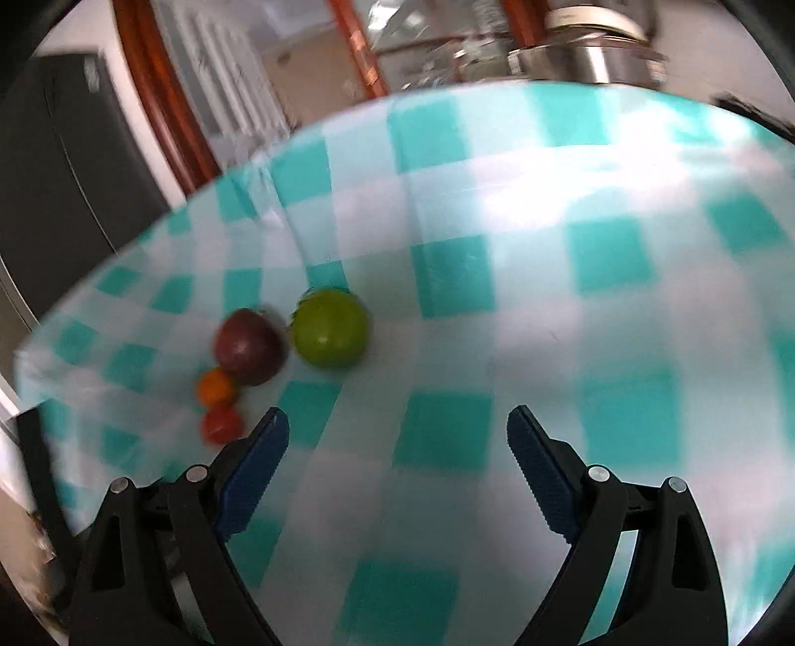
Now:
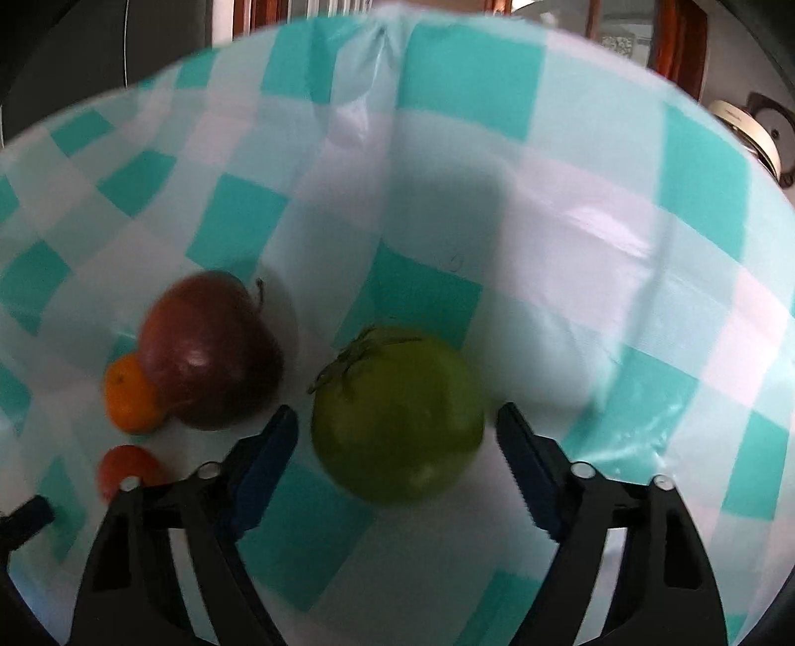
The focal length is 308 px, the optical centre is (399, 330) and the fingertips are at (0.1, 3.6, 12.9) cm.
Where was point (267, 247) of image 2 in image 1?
[261, 296]
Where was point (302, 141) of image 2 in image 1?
[255, 238]
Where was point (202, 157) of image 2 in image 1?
[210, 268]
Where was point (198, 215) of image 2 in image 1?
[221, 297]
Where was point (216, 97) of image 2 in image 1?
[201, 234]
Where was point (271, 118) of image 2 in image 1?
[235, 233]
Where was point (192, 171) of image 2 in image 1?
[207, 278]
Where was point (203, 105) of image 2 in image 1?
[195, 241]
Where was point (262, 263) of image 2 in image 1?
[261, 304]
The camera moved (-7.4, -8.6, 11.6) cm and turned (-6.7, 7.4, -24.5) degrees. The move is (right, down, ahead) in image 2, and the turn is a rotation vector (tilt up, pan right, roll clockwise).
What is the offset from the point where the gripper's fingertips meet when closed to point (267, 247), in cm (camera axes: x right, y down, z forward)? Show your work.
In image 1: (261, 296)
Lens distortion: too large to triangulate
Depth ≈ 13.5 cm
Right of the camera ≈ -6.4 cm
Down from the camera ≈ -4.0 cm
From the fingertips = (right, down, depth) − fingertips = (-6.4, -4.0, 13.5) − (0.1, 3.6, 12.9) = (-6.5, -7.6, 0.6) cm
If I closed now, would that point be between the fingertips? no
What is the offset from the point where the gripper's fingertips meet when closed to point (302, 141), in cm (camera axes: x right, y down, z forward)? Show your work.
In image 1: (255, 238)
Lens distortion: too large to triangulate
Depth ≈ 13.5 cm
Right of the camera ≈ -5.2 cm
Down from the camera ≈ -10.0 cm
From the fingertips = (right, down, depth) − fingertips = (-5.2, -10.0, 13.5) − (0.1, 3.6, 12.9) = (-5.3, -13.6, 0.6) cm
If I closed now, would that point be between the fingertips? no
